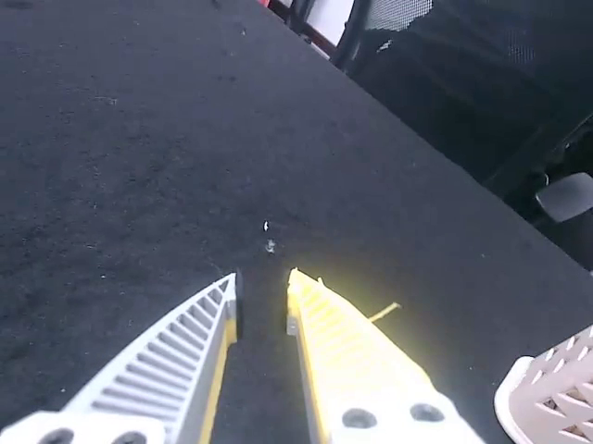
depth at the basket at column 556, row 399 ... 22.5 cm
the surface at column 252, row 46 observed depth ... 43.9 cm
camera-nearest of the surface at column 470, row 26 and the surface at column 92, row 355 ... The surface at column 92, row 355
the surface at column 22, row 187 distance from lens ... 23.1 cm
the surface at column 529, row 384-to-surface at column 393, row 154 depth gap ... 16.1 cm
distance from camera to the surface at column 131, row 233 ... 23.7 cm
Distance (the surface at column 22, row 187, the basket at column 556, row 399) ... 31.0 cm
